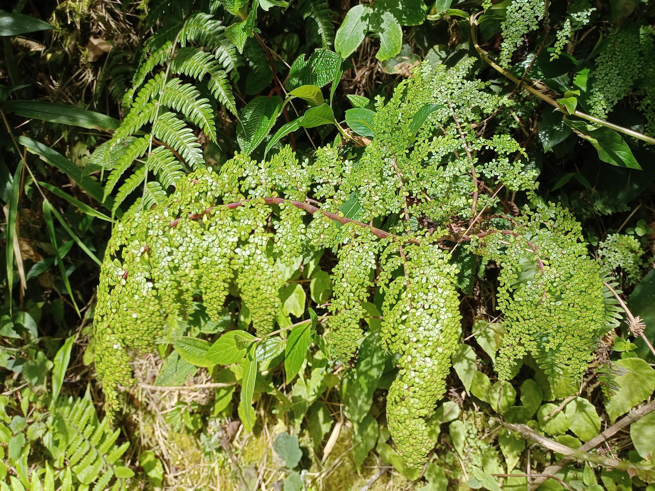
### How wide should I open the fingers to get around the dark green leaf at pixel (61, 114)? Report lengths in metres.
Approx. 0.021 metres.

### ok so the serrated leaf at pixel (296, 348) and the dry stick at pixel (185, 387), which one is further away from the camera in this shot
The dry stick.

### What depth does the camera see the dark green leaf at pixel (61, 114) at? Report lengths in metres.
Approx. 0.576 metres.

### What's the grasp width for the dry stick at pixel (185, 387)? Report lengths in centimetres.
Approx. 0.5 centimetres.

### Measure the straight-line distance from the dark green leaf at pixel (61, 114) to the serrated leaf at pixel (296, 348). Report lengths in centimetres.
Approx. 40.5 centimetres.

